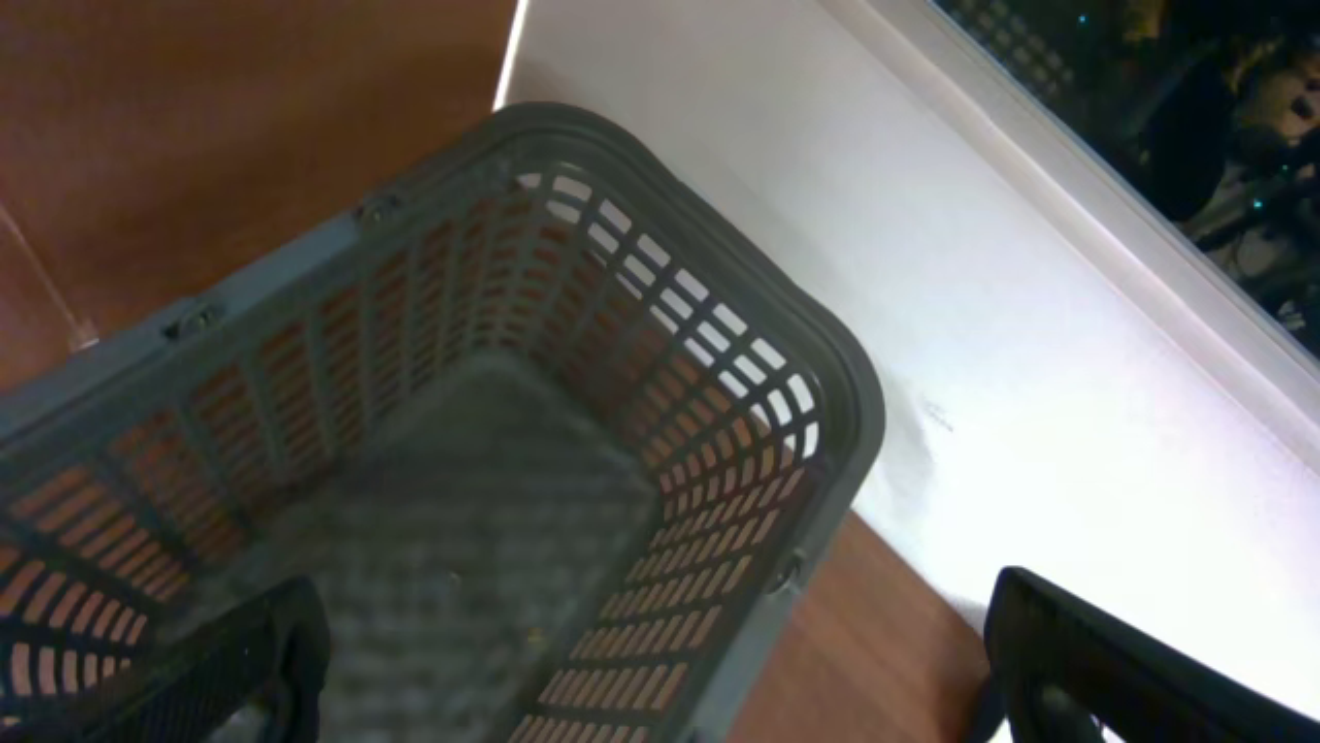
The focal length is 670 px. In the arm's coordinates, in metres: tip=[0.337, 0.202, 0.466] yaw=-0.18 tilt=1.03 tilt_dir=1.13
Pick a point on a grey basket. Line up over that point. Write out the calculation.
Grey basket: at (533, 269)
Where the gripper would land: (394, 722)
Offset right in the picture ≈ 0.031 m
Offset up in the picture ≈ 0.308 m
Picture right, in the arm's axes = (cos(yaw), sin(yaw)) = (cos(-0.18), sin(-0.18)) = (0.984, -0.179)
Picture up, in the arm's axes = (-sin(yaw), cos(yaw)) = (0.179, 0.984)
Move = offset right * picture right + offset up * picture up = 0.031 * (0.984, -0.179) + 0.308 * (0.179, 0.984) = (0.086, 0.298) m
Goal = tip + move = (0.337, 0.202) + (0.086, 0.298) = (0.423, 0.500) m
Distance to move = sqrt(0.086^2 + 0.298^2) = 0.310 m
Already lined up (within 0.02 m)? 0.310 >= 0.02, so no
